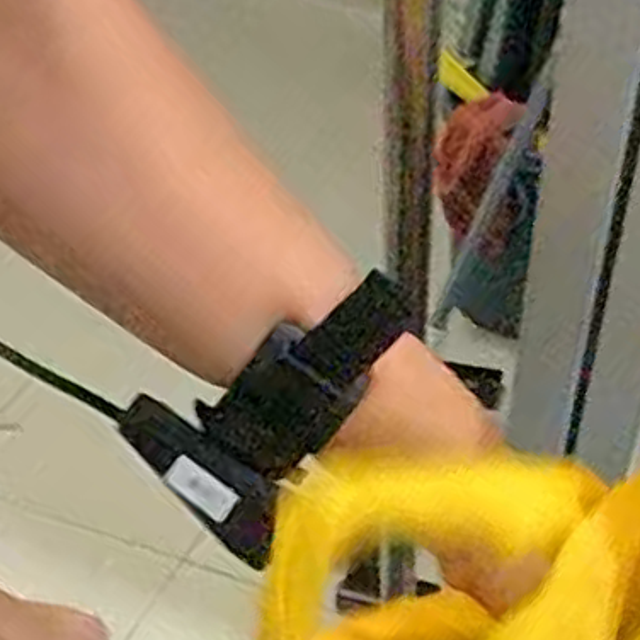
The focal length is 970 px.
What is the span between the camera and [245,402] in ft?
1.065

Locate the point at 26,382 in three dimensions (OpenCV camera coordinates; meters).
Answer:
(-0.287, 0.068, 1.044)

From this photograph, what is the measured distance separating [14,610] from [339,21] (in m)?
1.139

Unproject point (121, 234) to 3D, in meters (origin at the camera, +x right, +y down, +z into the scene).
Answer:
(-0.058, -0.024, 0.317)

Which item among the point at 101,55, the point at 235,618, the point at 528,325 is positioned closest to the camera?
the point at 101,55

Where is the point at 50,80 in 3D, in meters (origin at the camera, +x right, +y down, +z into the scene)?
(-0.074, -0.066, 0.304)

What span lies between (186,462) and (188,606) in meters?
0.677

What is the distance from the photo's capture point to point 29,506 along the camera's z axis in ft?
3.346

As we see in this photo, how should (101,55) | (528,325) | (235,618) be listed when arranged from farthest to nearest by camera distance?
1. (235,618)
2. (528,325)
3. (101,55)

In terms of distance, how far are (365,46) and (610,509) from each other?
148.9 centimetres

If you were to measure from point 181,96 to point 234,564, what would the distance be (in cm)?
72.7

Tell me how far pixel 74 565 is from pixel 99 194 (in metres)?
0.761

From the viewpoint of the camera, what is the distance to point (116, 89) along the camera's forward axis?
305 mm

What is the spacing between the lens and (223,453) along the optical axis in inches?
13.11

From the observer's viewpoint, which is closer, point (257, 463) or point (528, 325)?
point (257, 463)

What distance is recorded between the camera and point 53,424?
3.427 feet

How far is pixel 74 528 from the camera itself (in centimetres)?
101.0

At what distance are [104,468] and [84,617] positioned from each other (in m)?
0.167

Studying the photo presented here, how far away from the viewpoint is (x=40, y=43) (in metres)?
0.301

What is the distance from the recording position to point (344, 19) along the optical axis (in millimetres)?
1683

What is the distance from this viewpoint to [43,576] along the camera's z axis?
0.995 m

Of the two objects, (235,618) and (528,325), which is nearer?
(528,325)
